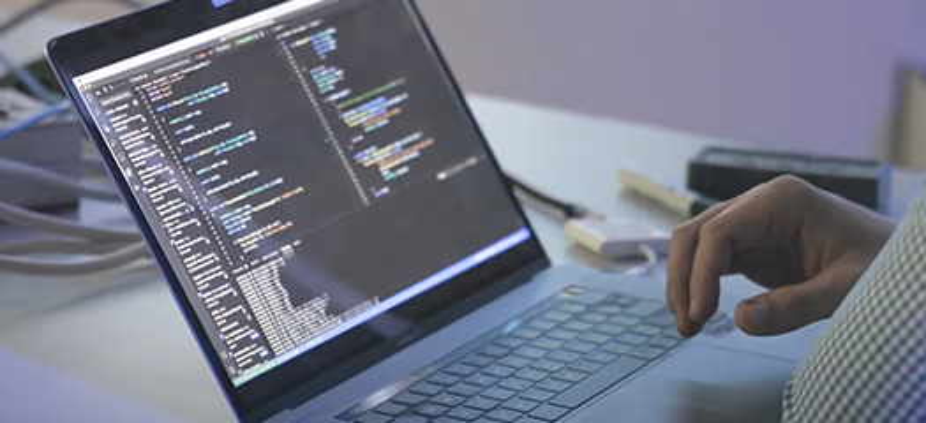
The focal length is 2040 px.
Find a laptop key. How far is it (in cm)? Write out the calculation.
Pixel: (598, 383)
Endpoints: (554, 404), (642, 360)
Apparent size = √((642 - 554)² + (404 - 360)²) = 98 px
True size ≈ 6.4 cm
Depth = focal length × true size / apparent size = 2040 × 6.4 / 98 = 133.2 cm
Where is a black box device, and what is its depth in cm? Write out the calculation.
Pixel: (771, 166)
Endpoints: (688, 168), (889, 180)
Apparent size = √((889 - 688)² + (180 - 168)²) = 201 px
True size ≈ 16.2 cm
Depth = focal length × true size / apparent size = 2040 × 16.2 / 201 = 164.4 cm
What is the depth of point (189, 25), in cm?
137.2
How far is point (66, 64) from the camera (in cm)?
130.9
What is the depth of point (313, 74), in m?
1.430
